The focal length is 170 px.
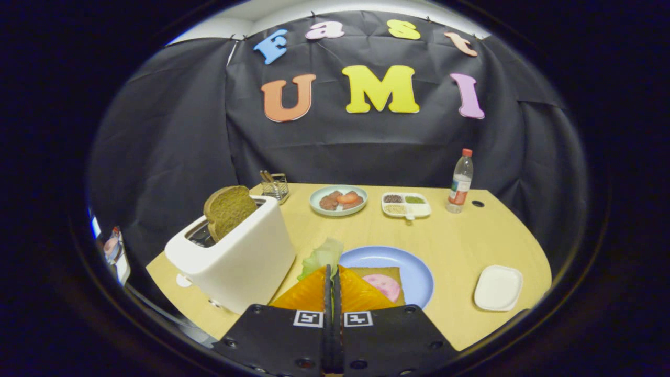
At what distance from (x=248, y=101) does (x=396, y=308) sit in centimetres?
109.9

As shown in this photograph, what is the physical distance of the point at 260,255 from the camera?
0.692 ft

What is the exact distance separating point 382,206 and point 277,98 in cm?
81.3

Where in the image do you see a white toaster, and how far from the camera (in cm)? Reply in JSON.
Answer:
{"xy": [237, 256], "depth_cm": 16.5}

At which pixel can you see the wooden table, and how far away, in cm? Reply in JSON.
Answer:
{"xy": [460, 241], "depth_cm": 33.8}

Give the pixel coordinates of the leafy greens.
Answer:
(322, 256)

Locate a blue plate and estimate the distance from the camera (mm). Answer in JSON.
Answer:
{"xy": [419, 273], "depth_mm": 253}

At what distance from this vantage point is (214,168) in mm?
742

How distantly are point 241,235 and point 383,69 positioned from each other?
92.7 cm

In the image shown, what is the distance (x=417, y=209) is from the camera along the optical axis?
49.6 centimetres

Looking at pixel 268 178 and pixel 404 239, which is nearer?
pixel 404 239

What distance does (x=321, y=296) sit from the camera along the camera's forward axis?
8.5 cm

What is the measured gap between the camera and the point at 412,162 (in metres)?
0.76

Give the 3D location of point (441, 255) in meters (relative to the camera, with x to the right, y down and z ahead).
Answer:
(0.232, 0.164, 0.307)

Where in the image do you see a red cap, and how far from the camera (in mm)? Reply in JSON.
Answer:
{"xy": [467, 153], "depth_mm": 389}

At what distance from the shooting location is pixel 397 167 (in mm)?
788

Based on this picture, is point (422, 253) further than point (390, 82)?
No

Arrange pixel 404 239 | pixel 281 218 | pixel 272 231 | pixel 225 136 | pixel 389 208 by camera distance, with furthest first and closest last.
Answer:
1. pixel 225 136
2. pixel 389 208
3. pixel 404 239
4. pixel 281 218
5. pixel 272 231

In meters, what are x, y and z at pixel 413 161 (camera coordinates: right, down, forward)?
(0.363, -0.175, 0.762)

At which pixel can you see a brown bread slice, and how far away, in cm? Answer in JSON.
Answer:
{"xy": [390, 273], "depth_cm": 25.6}

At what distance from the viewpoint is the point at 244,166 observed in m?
0.90

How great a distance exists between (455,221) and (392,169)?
1.473 feet

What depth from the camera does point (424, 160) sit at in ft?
2.46
